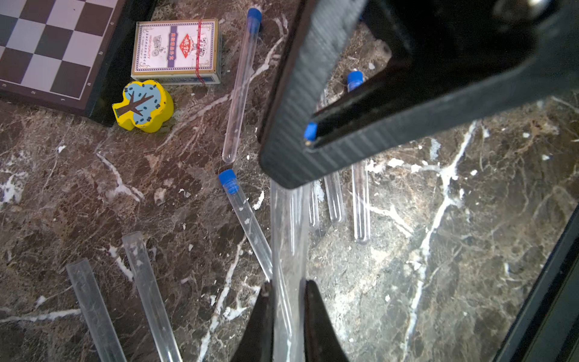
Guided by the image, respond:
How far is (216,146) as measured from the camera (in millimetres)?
215

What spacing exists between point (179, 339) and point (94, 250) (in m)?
0.118

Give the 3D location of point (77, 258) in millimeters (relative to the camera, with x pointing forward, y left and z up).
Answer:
(202, 207, -77)

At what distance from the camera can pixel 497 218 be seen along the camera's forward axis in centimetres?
19.6

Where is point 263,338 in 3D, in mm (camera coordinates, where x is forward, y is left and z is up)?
(64, 7, -48)

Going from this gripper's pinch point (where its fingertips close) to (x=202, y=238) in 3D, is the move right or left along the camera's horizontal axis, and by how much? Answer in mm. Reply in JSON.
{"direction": "left", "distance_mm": 82}

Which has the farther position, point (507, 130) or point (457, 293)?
point (507, 130)

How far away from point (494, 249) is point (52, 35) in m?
0.478

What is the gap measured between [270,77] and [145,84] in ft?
0.429

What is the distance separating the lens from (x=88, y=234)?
0.205 meters

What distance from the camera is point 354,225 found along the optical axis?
199 mm

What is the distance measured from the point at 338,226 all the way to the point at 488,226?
14.3 cm

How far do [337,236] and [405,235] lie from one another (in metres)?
0.066

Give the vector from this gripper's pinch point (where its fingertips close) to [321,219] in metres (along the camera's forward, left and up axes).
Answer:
(0.106, -0.036, 0.010)

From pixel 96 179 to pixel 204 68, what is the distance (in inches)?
6.18

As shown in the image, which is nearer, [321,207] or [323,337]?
[323,337]

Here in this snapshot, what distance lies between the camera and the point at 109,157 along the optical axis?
0.216 meters

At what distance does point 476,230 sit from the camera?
195mm

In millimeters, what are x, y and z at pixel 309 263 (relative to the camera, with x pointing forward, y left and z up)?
(195, -24, -79)

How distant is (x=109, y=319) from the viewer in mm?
191

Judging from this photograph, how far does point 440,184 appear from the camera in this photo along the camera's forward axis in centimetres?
20.2

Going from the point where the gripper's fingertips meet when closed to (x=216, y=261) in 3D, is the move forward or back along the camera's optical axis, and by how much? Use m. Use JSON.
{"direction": "forward", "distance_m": 0.102}

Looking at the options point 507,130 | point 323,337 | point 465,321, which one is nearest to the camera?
point 323,337

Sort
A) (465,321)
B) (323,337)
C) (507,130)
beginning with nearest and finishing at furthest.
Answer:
(323,337), (465,321), (507,130)

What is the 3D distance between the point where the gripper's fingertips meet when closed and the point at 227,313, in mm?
130

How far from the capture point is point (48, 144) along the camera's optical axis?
0.220m
